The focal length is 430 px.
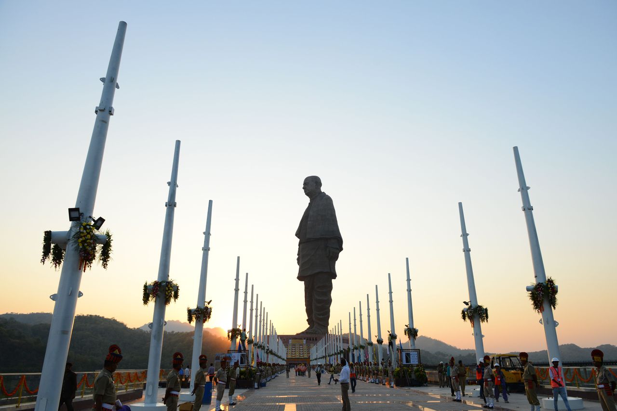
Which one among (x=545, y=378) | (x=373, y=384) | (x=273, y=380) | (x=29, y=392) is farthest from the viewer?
(x=273, y=380)

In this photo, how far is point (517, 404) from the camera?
58.9 feet

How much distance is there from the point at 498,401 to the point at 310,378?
38919 millimetres

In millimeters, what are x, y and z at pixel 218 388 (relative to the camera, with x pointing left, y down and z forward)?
(3563, 7211, 16906)

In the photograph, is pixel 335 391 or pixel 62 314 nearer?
pixel 62 314

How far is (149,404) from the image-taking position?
14.0 meters

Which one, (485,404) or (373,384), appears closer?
(485,404)

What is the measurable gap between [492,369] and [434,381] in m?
13.5

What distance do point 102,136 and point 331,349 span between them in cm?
6638

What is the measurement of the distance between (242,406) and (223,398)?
15.4ft

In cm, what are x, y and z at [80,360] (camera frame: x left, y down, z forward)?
(3735, 2544, 7019)

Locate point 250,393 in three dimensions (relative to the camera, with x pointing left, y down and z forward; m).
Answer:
(3.45, 11.28, 25.70)

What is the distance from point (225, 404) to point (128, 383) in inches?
258

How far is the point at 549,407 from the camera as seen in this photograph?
52.6ft

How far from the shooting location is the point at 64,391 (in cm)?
1250

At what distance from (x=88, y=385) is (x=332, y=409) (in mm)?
9842

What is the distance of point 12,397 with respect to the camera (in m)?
13.4

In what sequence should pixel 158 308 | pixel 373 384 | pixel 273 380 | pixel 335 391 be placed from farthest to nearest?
pixel 273 380, pixel 373 384, pixel 335 391, pixel 158 308

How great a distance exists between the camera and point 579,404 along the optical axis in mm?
15484

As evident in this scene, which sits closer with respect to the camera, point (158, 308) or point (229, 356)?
point (158, 308)

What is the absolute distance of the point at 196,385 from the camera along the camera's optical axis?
516 inches

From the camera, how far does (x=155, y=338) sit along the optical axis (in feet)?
52.7

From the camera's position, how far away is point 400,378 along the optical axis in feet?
103
